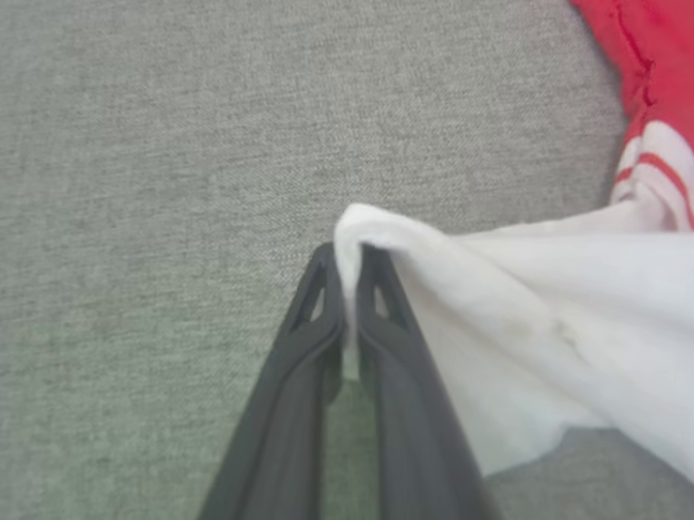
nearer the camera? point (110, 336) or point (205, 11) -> Point (110, 336).
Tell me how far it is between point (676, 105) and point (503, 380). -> 0.087 metres.
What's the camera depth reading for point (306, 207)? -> 0.127 metres.
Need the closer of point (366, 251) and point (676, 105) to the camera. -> Point (366, 251).
